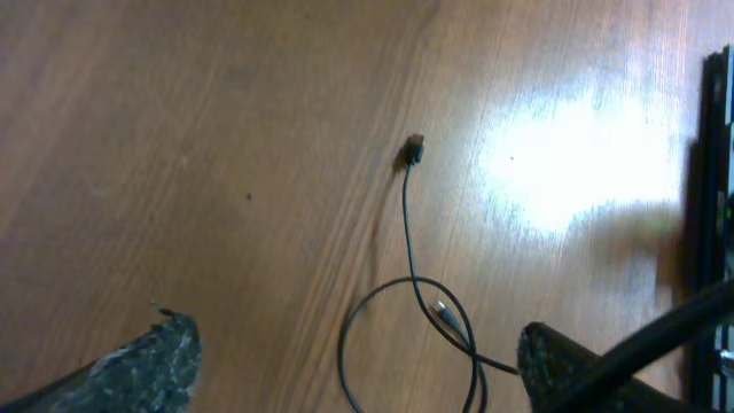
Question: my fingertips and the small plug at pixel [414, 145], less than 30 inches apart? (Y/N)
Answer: Y

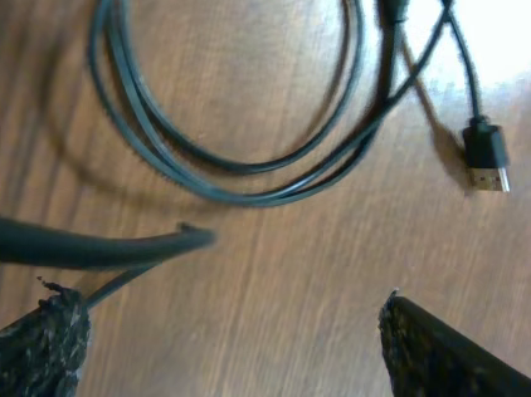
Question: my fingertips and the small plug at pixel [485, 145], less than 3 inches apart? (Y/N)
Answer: N

